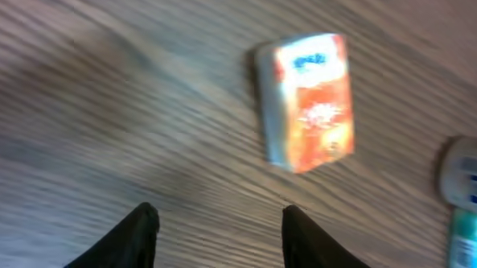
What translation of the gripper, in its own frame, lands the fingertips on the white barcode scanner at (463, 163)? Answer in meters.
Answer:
0.199 right, 0.051 down, 0.113 forward
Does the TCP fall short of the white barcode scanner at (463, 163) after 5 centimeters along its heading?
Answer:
yes
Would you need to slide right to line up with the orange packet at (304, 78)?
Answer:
yes
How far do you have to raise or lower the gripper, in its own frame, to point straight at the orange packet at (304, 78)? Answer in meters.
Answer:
0.032 up
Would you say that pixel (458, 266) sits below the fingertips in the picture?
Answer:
yes
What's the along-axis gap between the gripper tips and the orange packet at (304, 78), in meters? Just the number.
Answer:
0.072
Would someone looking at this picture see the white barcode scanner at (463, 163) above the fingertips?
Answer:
yes
